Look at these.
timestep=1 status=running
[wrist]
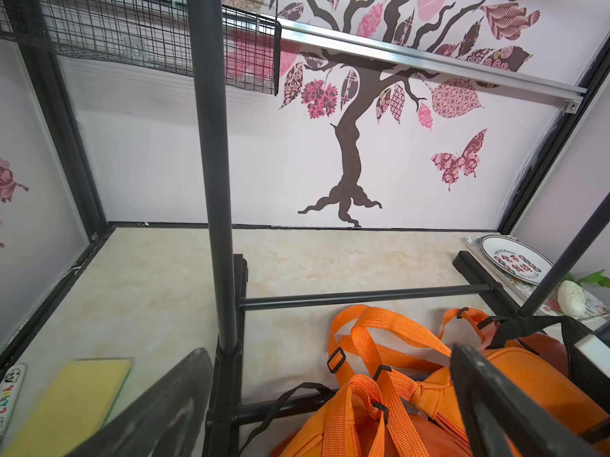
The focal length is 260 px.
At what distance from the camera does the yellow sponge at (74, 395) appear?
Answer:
~33.0 cm
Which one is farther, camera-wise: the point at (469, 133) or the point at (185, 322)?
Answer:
the point at (469, 133)
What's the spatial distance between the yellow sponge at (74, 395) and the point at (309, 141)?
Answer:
~54.3 cm
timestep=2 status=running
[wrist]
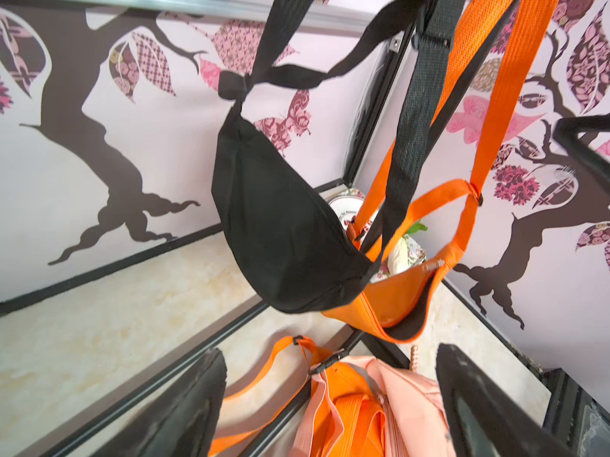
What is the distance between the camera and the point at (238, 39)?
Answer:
~42.5 cm
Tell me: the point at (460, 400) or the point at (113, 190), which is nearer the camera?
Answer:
the point at (460, 400)
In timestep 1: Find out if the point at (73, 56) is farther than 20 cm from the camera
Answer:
yes
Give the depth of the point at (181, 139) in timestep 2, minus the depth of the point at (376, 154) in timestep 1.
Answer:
-17.6 cm
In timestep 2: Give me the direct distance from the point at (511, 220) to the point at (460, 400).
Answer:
~66.8 cm
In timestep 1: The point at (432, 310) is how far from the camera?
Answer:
~51.2 cm
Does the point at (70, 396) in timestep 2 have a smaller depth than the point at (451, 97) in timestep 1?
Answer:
yes
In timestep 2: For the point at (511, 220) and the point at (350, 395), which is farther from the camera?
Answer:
the point at (511, 220)
